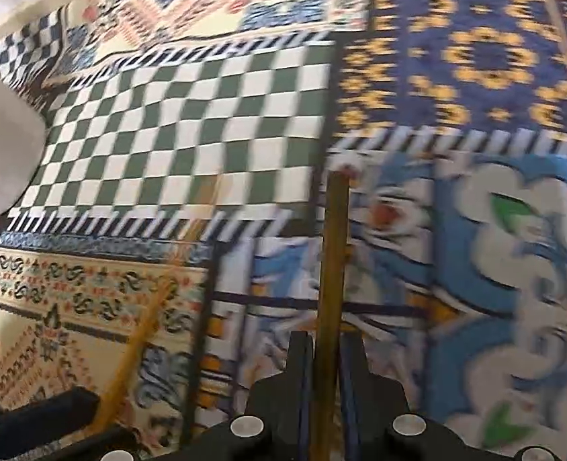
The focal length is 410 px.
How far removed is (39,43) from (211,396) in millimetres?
337

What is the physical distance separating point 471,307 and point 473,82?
0.098 meters

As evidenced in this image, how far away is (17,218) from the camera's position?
225 mm

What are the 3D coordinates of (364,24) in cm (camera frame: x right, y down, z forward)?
(3.9, -10.5, 19.0)

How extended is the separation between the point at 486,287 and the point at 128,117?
0.199 m

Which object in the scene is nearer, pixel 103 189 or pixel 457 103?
pixel 457 103

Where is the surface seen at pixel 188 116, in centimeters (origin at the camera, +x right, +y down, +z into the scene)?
(-4.9, -5.7, 20.1)

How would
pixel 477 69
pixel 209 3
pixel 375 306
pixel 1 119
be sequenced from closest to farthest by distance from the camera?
pixel 375 306 < pixel 477 69 < pixel 1 119 < pixel 209 3

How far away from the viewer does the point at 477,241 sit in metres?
0.133

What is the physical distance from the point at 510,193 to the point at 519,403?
0.075 m

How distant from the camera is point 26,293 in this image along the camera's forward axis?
0.654ft

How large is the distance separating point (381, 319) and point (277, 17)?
6.84 inches

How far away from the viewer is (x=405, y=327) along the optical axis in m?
0.132

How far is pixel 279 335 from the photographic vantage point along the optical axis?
0.479ft

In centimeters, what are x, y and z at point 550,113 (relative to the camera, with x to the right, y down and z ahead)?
(11.0, -5.0, 14.2)

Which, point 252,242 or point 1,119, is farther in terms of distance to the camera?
point 1,119

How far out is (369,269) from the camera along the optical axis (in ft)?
0.468

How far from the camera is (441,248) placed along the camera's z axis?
0.136 m

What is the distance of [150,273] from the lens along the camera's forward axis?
0.572ft

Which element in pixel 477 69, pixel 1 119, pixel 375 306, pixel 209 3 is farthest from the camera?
pixel 209 3

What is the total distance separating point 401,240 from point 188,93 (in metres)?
0.136

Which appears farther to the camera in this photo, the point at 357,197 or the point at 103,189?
the point at 103,189

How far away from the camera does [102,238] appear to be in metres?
0.191
